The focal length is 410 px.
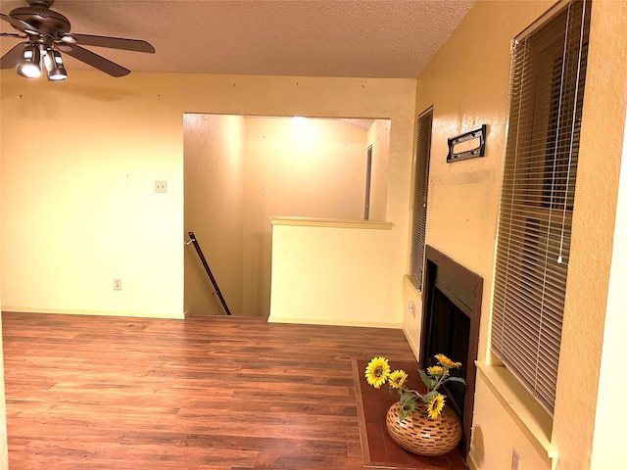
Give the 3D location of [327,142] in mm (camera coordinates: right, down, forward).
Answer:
(221, -1438, 6355)

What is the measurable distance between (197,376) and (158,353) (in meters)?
0.54

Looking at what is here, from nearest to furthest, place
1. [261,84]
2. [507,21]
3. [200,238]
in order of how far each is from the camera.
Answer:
[507,21]
[261,84]
[200,238]

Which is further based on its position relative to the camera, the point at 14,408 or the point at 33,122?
the point at 33,122

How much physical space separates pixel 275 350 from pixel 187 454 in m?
1.37

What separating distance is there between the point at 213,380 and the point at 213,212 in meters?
2.69

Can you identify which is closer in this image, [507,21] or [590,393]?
[590,393]

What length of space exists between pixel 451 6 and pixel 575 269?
1.68 m

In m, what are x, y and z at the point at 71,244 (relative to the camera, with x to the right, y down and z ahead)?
(-2.35, 0.09, 3.97)

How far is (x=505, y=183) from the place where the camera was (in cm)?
173

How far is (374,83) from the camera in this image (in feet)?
12.3

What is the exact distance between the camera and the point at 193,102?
3791 millimetres

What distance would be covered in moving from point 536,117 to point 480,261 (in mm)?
693

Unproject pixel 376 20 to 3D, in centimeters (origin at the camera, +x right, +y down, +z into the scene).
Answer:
(37, -126, 240)

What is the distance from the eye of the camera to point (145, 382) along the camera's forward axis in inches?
106

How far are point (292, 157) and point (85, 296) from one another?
11.6 feet

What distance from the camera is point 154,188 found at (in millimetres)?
3875

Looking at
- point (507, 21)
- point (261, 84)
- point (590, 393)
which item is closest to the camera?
point (590, 393)

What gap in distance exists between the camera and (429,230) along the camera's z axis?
116 inches

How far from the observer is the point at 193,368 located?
2.90 meters

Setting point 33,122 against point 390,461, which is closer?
point 390,461

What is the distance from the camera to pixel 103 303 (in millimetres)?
4020

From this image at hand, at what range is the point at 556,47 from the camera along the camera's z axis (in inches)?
56.1
